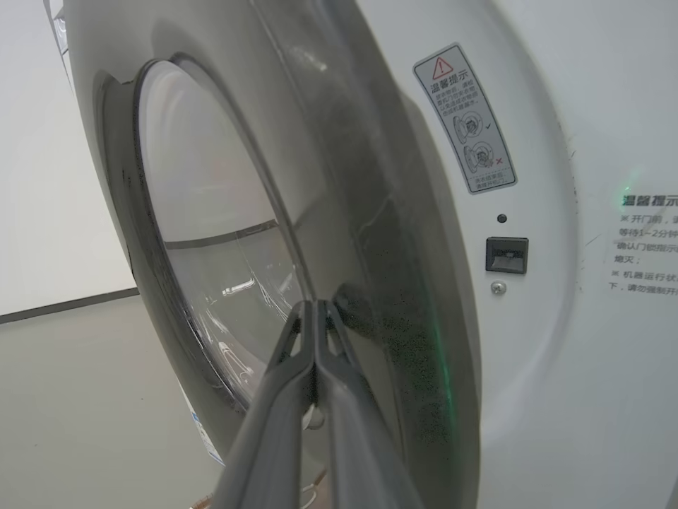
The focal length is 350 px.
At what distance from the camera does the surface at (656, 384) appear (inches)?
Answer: 6.9 in.
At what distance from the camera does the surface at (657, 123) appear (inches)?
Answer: 5.6 in.
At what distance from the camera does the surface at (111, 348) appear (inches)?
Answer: 41.8 in.
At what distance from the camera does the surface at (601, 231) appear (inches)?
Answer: 6.7 in.
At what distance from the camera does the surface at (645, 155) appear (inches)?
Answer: 5.8 in.
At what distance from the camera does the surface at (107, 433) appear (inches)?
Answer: 29.0 in.
